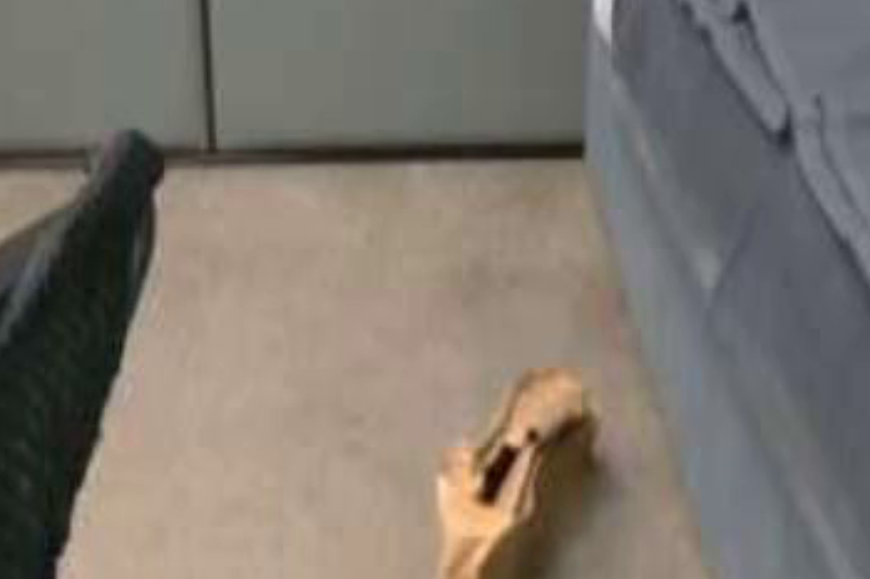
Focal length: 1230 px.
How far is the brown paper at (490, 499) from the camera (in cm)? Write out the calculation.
Actual size ~ 7.3 cm
Opposite edges: (439, 475), (546, 527)
Size in the image = sqrt((546 - 439)**2 + (527 - 475)**2) = 119 px
Distance = focal length * actual size / size in the image = 1230 * 7.3 / 119 = 75.5 cm
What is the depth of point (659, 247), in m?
0.879
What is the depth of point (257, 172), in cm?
126.7
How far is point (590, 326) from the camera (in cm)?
106.4
